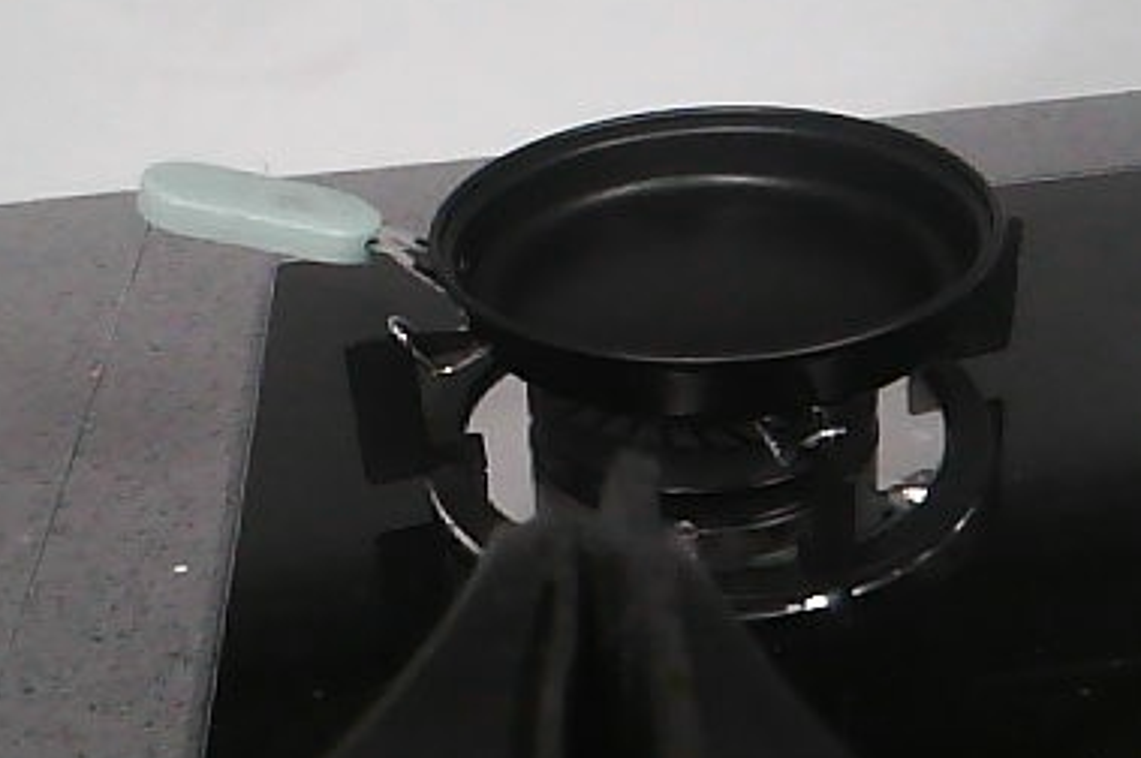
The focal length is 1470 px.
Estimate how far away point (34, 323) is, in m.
0.585
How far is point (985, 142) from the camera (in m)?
0.690
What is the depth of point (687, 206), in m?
0.491
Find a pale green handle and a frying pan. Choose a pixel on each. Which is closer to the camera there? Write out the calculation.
Pale green handle: at (203, 200), depth: about 39.2 cm
Frying pan: at (684, 260), depth: about 46.7 cm
Comparison: 39.2 < 46.7
Closer: pale green handle
